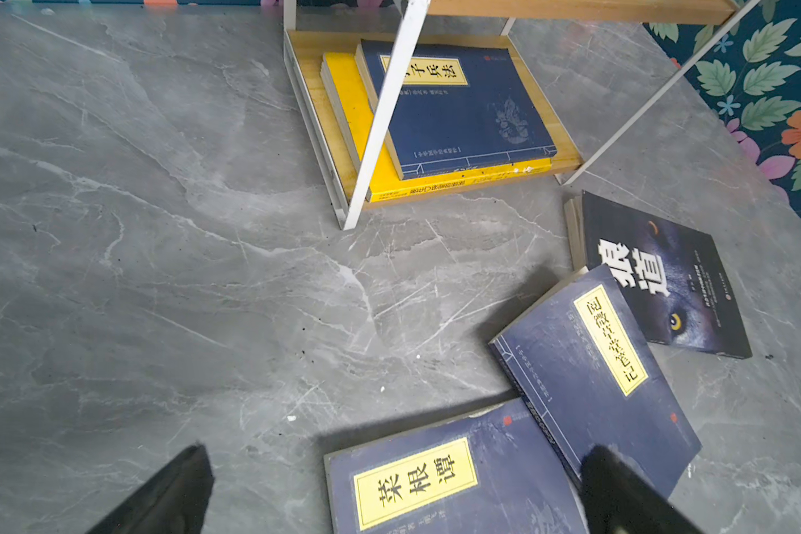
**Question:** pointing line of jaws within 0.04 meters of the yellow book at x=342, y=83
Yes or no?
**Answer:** no

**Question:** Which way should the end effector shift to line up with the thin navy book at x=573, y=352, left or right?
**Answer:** right

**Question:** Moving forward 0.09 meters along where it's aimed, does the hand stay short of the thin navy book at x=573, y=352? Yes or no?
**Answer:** yes

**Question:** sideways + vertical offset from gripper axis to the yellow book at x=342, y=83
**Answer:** left: 0.054 meters, up: 0.058 meters

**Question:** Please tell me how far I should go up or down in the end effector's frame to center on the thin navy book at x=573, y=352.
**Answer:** down: 0.143 meters

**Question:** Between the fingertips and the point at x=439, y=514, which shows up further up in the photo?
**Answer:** the fingertips

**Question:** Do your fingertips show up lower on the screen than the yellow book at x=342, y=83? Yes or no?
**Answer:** yes

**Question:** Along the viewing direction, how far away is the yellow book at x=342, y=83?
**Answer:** 0.344 meters

